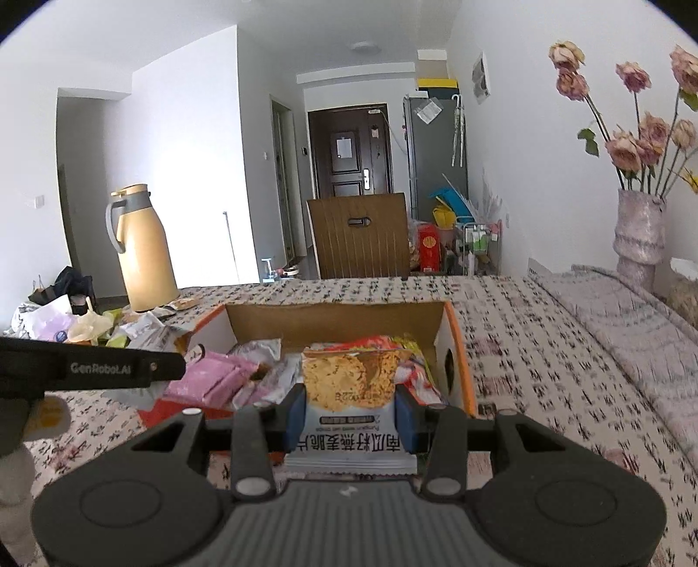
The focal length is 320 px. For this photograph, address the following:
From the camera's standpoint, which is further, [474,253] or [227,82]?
[227,82]

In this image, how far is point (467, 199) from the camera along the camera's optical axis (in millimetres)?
2769

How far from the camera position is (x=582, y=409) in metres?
0.274

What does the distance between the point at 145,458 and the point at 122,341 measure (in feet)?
1.842

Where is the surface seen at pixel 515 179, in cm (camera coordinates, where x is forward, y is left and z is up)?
(150.2, -90.4, 74.5)

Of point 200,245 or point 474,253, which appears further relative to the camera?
point 200,245

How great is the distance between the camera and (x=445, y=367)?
0.343 m

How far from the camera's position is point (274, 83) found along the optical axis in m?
2.964

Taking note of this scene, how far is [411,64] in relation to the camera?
3.369 meters

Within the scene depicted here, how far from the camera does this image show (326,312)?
435mm

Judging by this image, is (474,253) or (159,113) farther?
(159,113)

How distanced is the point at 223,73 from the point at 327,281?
2.727 meters

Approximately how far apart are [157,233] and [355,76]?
4.295 m

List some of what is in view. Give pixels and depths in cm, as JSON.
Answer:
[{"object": "crisp packet", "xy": [354, 393], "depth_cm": 13.5}]

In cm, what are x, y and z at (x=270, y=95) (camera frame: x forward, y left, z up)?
(290.4, 88.8, 241.7)

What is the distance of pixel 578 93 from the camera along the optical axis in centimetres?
38.4

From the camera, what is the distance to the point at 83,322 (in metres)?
0.472

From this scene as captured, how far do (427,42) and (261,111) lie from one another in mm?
1964
